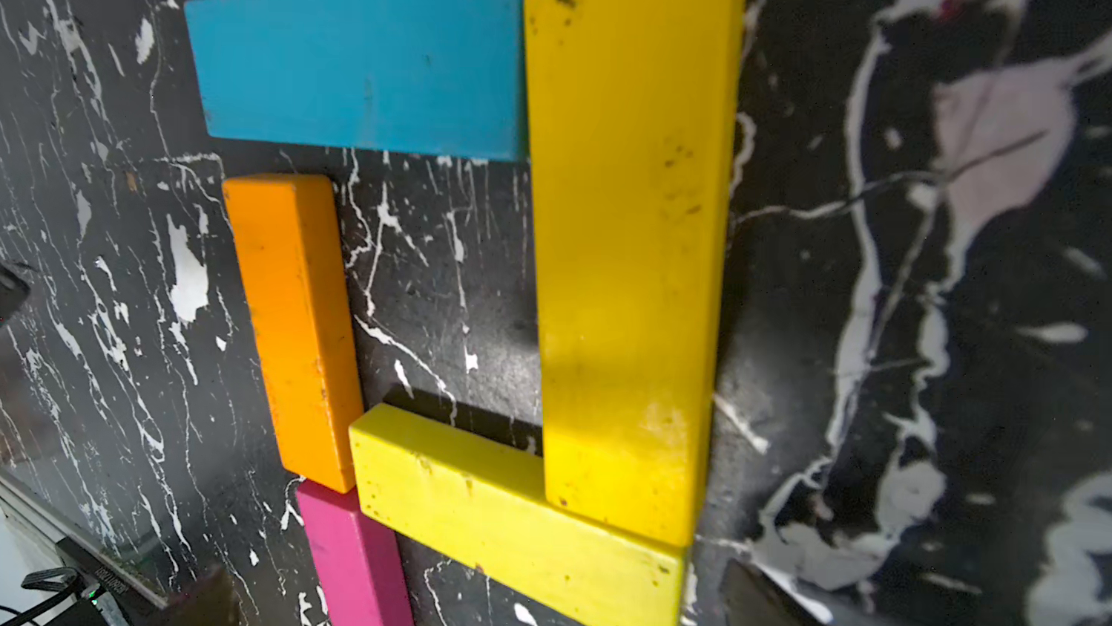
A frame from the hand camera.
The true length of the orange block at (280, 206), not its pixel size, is 88 millimeters.
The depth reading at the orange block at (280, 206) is 126 millimeters.
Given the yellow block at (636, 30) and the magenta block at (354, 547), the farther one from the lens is the magenta block.
